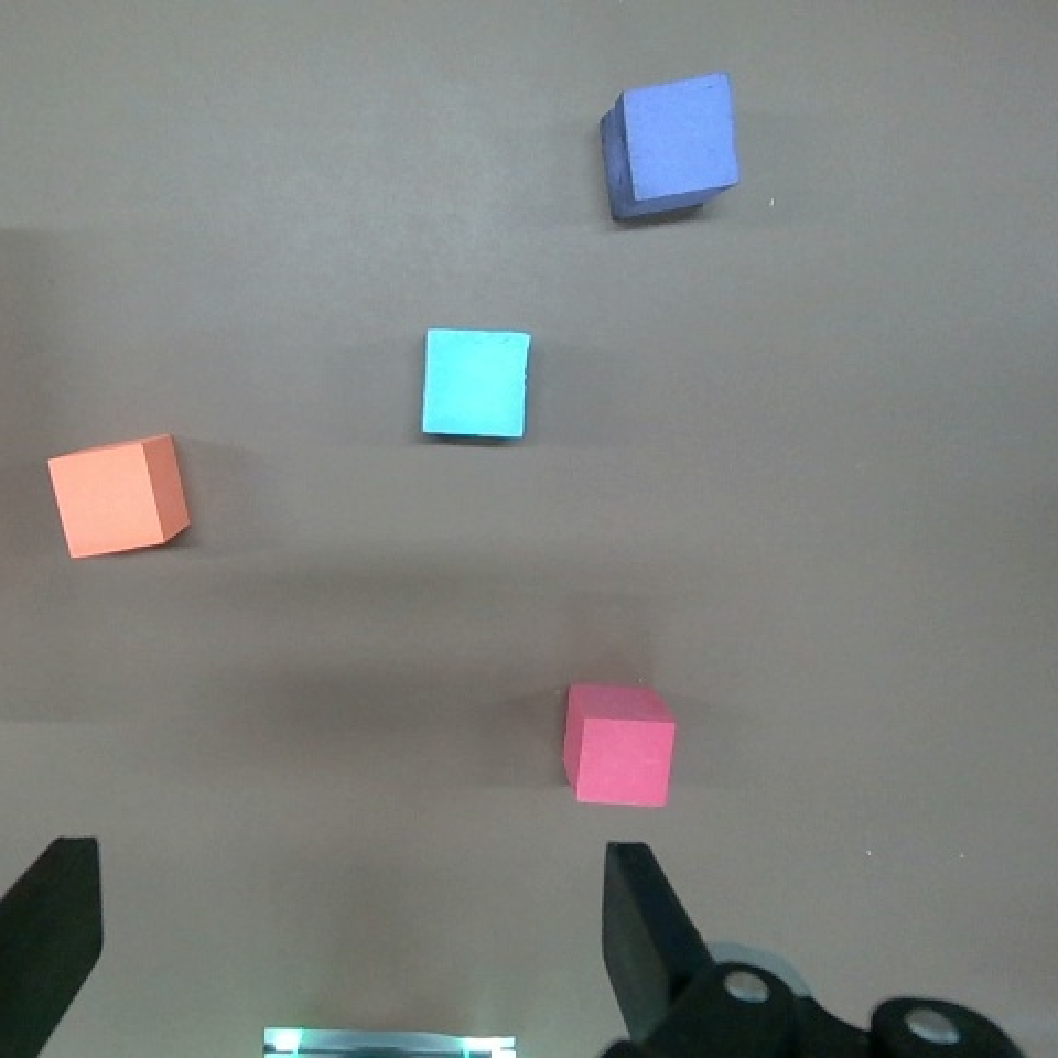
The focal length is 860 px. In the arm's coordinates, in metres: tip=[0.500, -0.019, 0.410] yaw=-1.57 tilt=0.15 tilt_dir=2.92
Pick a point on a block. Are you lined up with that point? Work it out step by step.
Block: at (671, 133)
Going straight down, the gripper lands at: (414, 489)
Error right in the image ≈ 0.146 m
Error up in the image ≈ 0.205 m
Image right, in the arm's axes = (cos(yaw), sin(yaw)) = (cos(-1.57), sin(-1.57)) = (0.001, -1.000)
Image up, in the arm's axes = (-sin(yaw), cos(yaw)) = (1.000, 0.001)
Move = error right × image right + error up × image up = 0.146 × (0.001, -1.000) + 0.205 × (1.000, 0.001) = (0.205, -0.146) m
New position = tip + move = (0.500, -0.019) + (0.205, -0.146) = (0.705, -0.165) m
Length of the move = √(0.205² + (-0.146)²) = 0.252 m
Lined up (within 0.02 m)? 0.252 ≥ 0.02, so no
